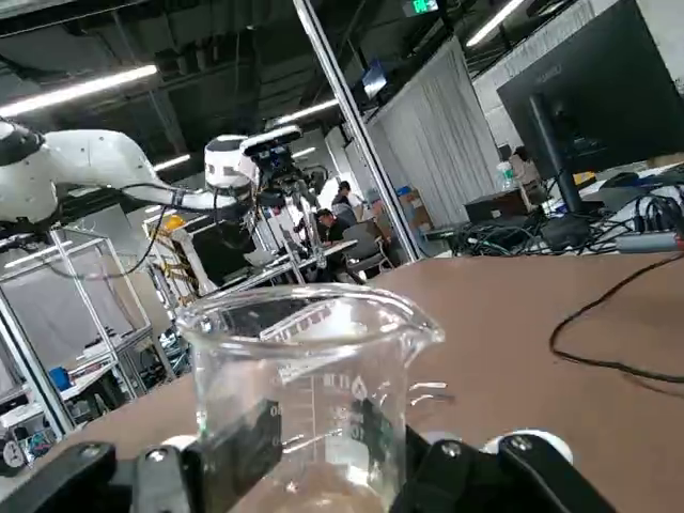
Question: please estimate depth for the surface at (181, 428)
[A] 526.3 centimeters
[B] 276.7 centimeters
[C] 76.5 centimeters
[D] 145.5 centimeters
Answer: C

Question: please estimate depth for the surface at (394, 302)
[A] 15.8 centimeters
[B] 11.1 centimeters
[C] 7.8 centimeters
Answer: A

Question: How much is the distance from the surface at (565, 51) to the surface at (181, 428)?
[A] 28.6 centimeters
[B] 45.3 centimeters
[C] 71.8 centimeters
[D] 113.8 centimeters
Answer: D

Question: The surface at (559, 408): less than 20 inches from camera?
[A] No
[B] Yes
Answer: B

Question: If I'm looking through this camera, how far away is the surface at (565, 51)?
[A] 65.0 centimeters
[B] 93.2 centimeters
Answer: B

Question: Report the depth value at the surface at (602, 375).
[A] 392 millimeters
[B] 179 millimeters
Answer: A

